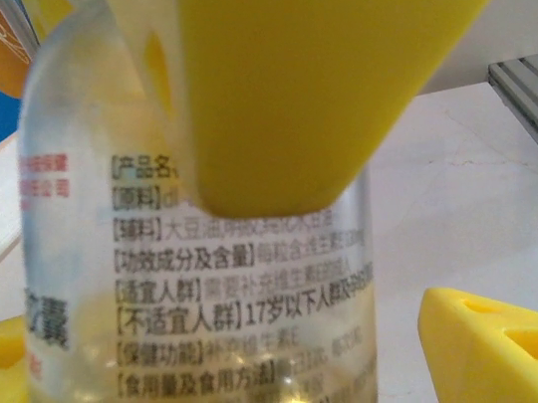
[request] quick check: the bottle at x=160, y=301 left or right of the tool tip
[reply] left
